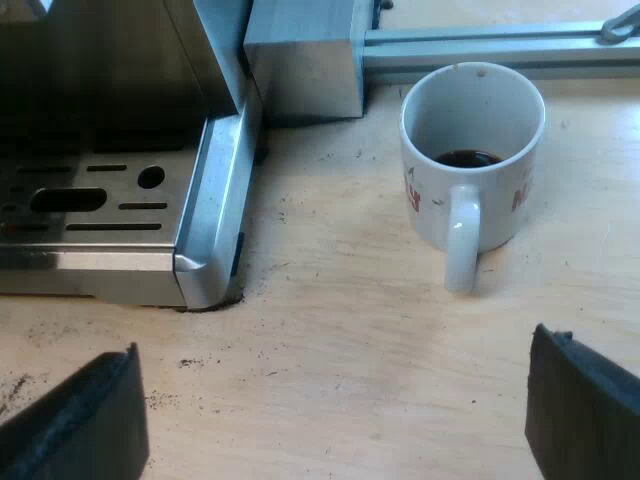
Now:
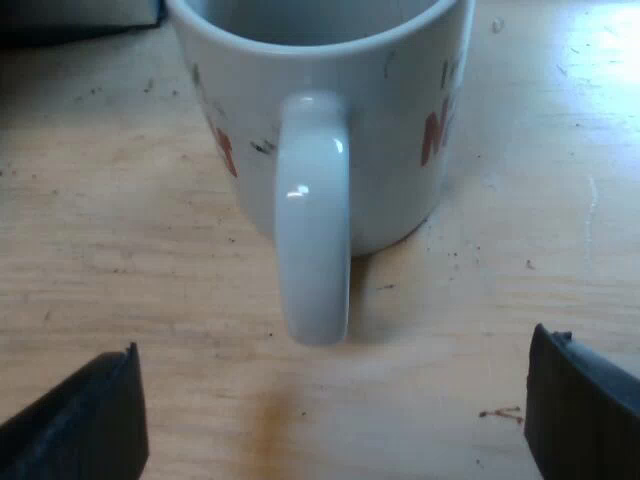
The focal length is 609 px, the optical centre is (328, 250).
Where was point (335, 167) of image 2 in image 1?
[473, 216]
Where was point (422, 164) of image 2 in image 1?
[512, 211]
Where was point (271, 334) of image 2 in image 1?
[428, 290]
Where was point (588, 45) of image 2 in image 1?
[620, 138]
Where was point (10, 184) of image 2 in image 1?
[290, 206]
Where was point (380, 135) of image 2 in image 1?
[492, 199]
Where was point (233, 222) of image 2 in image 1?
[408, 232]
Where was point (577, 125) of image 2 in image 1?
[606, 188]
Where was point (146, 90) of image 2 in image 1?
[358, 156]
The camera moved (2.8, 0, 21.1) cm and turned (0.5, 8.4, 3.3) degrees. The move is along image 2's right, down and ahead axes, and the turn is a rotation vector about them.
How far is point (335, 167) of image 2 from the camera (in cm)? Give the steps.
Match in image 1: (473, 216)
Lens distortion: small
Corrected for the turn = (473, 216) rotated by (-0.5, -8.4, -3.3) degrees = (379, 217)
Shift in y = 217 - 167 = 50 px
Pixels from centre = 217 - 250 = -33 px
Depth = (focal length * move down - pixels from centre * move ahead) / shift = (609 * 0 - (-33) * 21.1) / 50 = (0 - (-696.3)) / 50 = 696.3 / 50 = 13.9 cm
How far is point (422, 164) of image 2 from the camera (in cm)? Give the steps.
Match in image 1: (512, 211)
Lens distortion: small
Corrected for the turn = (512, 211) rotated by (-0.5, -8.4, -3.3) degrees = (416, 210)
Shift in y = 210 - 164 = 46 px
Pixels from centre = 210 - 250 = -40 px
Depth = (focal length * move down - pixels from centre * move ahead) / shift = (609 * 0 - (-40) * 21.1) / 46 = (0 - (-844)) / 46 = 844 / 46 = 18.3 cm
